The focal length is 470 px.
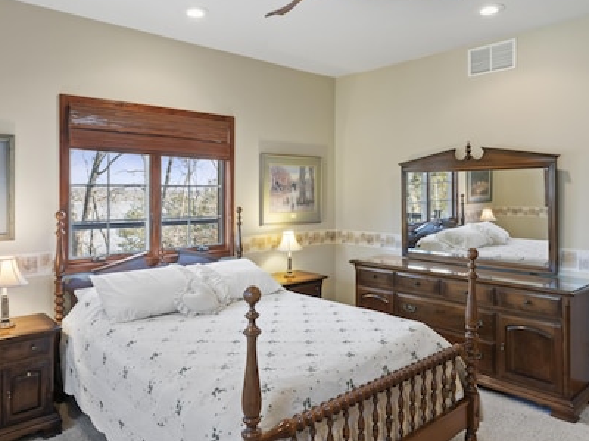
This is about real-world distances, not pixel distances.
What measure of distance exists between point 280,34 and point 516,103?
2094mm

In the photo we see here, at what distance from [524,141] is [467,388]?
2.21 meters

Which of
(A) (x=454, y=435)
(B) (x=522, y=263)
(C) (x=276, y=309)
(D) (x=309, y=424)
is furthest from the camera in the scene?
(B) (x=522, y=263)

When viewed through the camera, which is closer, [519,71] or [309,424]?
[309,424]

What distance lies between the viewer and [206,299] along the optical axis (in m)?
3.21

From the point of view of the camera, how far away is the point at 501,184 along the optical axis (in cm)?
417

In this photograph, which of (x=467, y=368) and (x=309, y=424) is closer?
(x=309, y=424)

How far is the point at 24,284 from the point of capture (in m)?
3.00

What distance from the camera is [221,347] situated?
254 centimetres

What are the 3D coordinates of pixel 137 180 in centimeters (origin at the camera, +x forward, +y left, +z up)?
(391, 133, 34)

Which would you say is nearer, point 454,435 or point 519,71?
point 454,435

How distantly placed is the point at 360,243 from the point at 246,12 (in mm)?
2820

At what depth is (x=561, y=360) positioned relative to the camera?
3420 mm

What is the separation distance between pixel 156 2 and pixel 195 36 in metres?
0.73

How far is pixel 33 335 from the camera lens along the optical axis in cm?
288

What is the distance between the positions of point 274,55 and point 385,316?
278 cm

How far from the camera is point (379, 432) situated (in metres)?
2.38

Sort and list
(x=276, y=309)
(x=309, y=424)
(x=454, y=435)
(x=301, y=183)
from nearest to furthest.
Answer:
1. (x=309, y=424)
2. (x=454, y=435)
3. (x=276, y=309)
4. (x=301, y=183)

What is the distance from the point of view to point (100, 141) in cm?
364

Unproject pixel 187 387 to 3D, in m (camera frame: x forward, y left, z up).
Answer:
(2.13, 0.49, -0.76)

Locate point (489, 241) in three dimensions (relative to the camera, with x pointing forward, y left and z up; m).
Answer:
(4.28, -1.72, -0.18)

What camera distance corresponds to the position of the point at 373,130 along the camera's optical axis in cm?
518

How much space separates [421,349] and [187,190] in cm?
247
